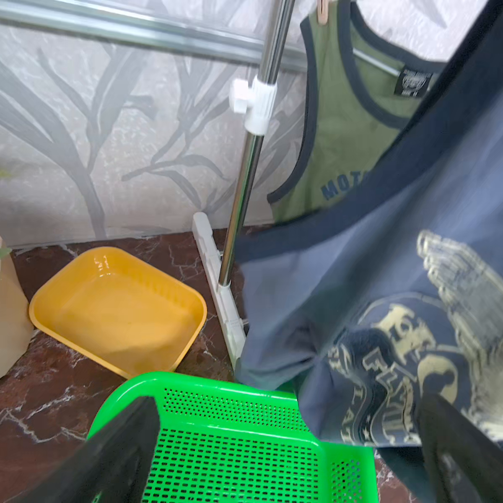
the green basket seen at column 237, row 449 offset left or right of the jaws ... left 78 millimetres
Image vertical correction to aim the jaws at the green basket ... down
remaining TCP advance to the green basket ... 200 millimetres
